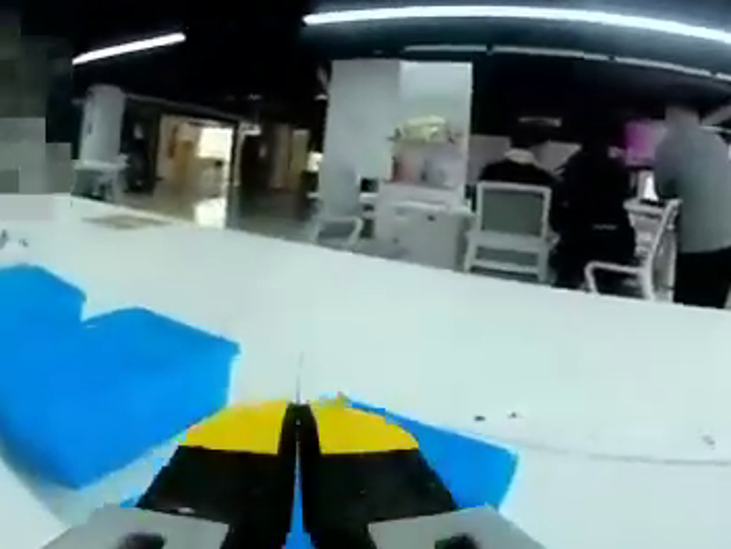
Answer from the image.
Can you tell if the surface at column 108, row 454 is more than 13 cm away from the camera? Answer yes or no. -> Yes.
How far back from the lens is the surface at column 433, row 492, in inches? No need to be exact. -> Approx. 3 in.
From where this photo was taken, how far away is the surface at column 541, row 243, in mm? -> Approx. 2360 mm.
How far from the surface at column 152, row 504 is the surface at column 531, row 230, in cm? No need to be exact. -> Approx. 253 cm.
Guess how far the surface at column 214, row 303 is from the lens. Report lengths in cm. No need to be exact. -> Approx. 56 cm.
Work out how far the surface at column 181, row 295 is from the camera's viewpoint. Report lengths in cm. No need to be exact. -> Approx. 56 cm.
